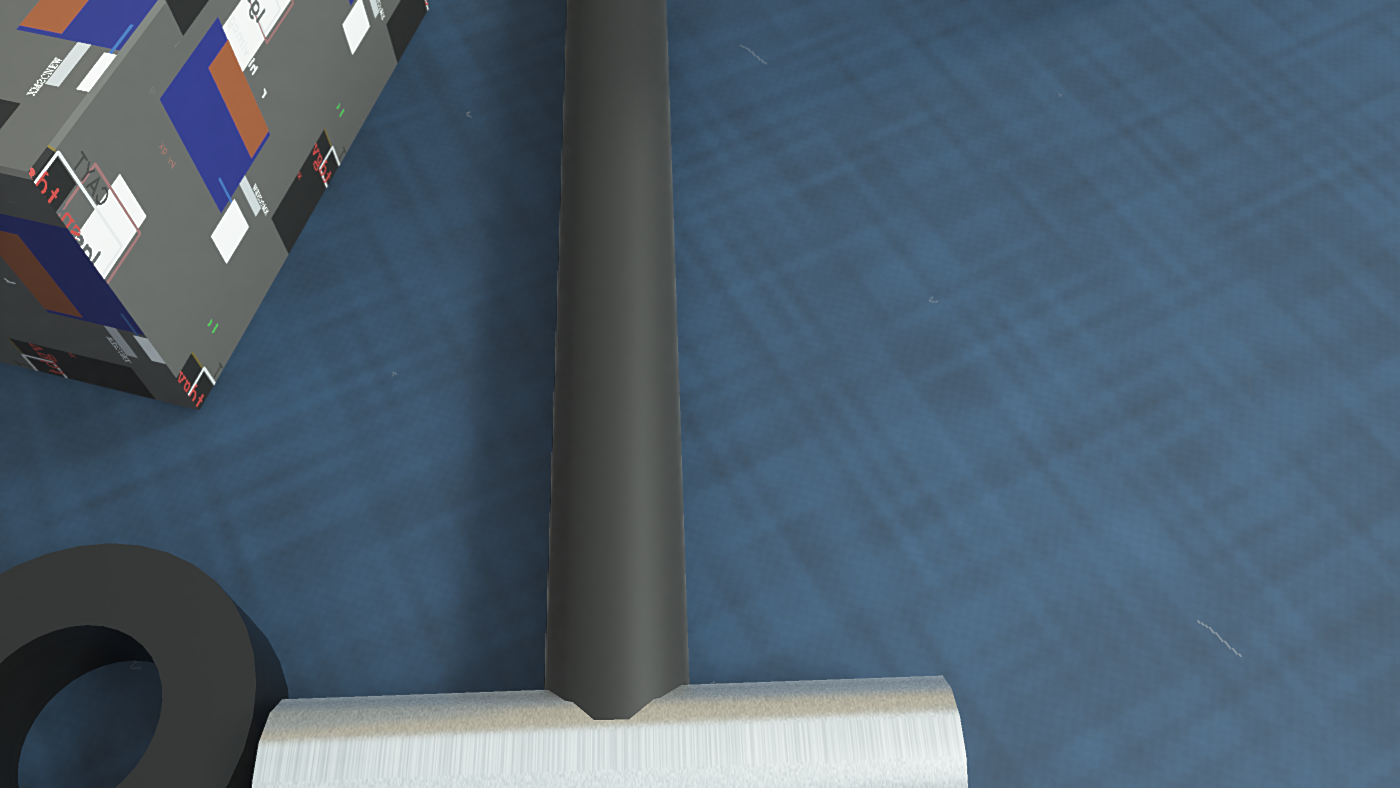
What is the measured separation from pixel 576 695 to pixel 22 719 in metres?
0.102

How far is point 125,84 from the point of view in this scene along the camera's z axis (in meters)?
0.195

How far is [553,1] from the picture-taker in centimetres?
30.7

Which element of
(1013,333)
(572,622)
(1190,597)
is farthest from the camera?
(1013,333)

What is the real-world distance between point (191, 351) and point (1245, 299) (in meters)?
0.227

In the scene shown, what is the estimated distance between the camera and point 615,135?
0.247 meters

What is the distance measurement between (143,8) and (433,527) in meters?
0.107

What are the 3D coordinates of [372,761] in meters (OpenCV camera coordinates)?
(-0.051, 0.057, 0.177)

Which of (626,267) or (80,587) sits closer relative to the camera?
(80,587)

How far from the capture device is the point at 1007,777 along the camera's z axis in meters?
0.202

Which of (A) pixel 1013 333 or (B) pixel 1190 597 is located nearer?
(B) pixel 1190 597

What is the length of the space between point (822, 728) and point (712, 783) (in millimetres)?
19

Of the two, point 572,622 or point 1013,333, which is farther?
point 1013,333

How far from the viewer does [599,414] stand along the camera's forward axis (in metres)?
0.211

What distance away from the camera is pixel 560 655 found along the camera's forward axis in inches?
7.51

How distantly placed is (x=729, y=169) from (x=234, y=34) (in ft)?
0.369

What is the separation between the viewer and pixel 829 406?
24.1 cm

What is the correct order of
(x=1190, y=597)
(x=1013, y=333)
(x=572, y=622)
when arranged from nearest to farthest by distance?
(x=572, y=622)
(x=1190, y=597)
(x=1013, y=333)

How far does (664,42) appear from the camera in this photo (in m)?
0.274

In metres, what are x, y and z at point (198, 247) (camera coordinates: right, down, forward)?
(-0.099, -0.029, 0.226)

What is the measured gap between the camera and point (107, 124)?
192 mm

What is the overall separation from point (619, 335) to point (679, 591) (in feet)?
0.168

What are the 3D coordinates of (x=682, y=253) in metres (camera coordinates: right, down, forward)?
(-0.004, -0.032, 0.262)
